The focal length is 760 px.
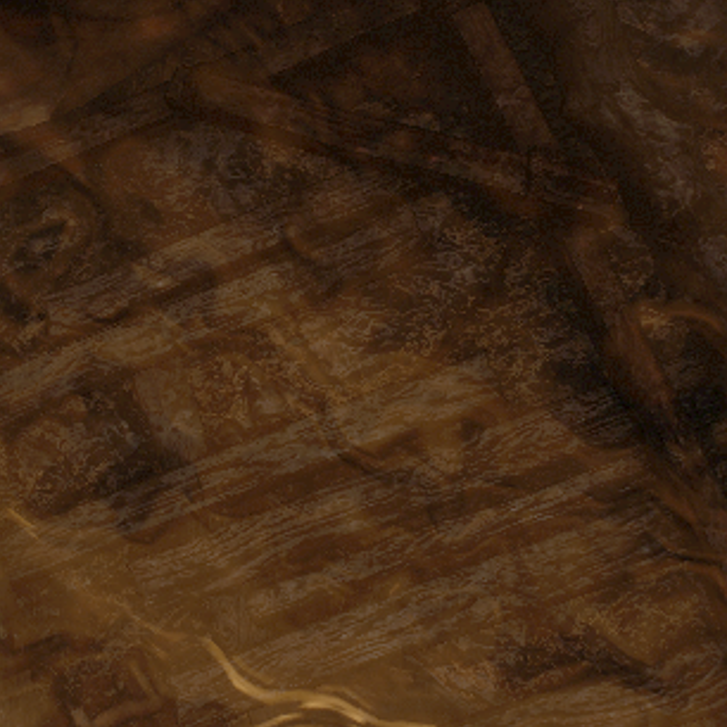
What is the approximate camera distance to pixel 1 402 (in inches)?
136

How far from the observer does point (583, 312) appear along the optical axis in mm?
3426

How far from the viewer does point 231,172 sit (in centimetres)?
412

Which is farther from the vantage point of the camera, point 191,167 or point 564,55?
point 191,167

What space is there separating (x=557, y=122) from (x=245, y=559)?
240cm

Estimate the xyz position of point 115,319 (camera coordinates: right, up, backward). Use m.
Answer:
(-1.19, 0.21, -3.51)

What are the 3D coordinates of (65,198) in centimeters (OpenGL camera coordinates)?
(-171, 94, -406)

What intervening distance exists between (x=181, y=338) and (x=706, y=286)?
218 cm

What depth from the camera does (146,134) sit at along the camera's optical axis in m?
3.37

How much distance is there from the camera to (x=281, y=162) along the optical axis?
411cm

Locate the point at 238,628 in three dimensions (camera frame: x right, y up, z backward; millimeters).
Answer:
(-579, -1138, -3535)

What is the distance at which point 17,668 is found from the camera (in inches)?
130

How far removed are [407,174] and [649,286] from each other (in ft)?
4.88

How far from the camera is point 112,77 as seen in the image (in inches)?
158

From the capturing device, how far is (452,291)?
3.89 m

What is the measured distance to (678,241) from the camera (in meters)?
3.28

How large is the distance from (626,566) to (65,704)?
2.66 m

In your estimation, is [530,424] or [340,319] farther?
[340,319]

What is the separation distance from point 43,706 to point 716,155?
4.22m

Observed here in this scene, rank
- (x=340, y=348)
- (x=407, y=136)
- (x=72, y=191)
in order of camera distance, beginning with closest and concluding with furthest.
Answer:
(x=407, y=136), (x=340, y=348), (x=72, y=191)

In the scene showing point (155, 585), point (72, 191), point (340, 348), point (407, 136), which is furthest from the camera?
point (72, 191)

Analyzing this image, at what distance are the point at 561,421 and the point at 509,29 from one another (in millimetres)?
1905

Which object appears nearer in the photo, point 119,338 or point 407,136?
point 407,136
